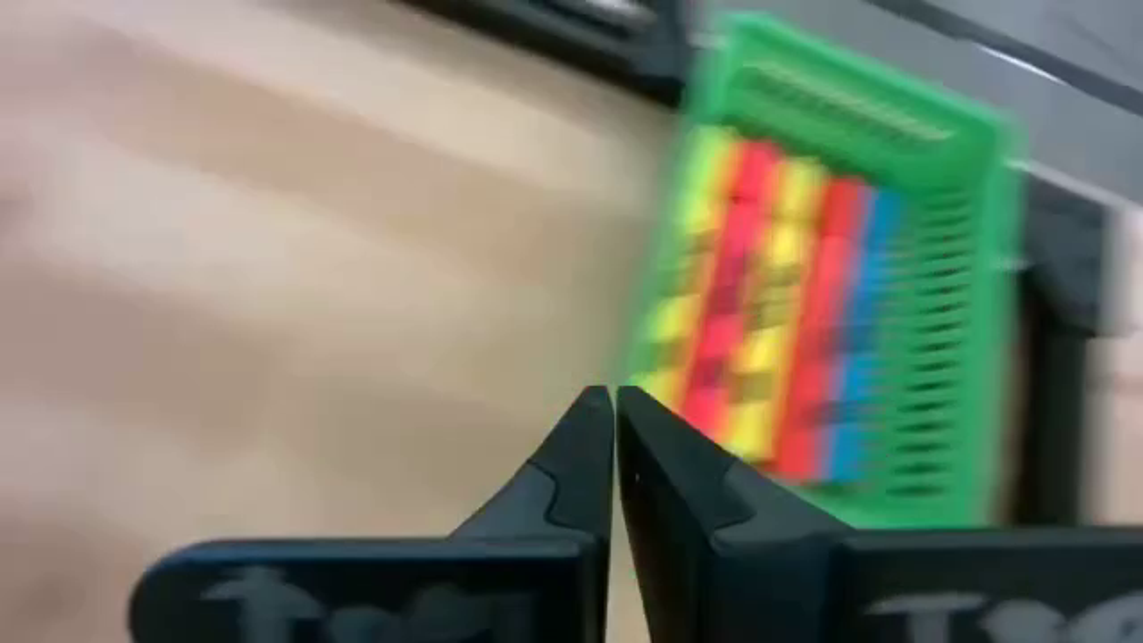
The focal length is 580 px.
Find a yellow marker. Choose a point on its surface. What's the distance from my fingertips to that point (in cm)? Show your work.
Where the fingertips would meet: at (623, 416), depth ≈ 10.9 cm
Yellow marker: at (775, 283), depth ≈ 22.0 cm
Forward = object depth - fingertip depth = 22.0 - 10.9 = 11.1 cm
Right of the fingertips ≈ 6.8 cm
Down from the fingertips ≈ -3.1 cm
Straight-line distance = √(forward² + right² + down²) = √(11.1² + 6.8² + (-3.1)²) = 13.4 cm
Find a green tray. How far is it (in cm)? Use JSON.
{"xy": [783, 88], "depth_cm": 21.5}
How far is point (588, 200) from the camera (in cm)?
23.4
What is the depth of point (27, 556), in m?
0.177
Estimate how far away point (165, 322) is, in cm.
19.7
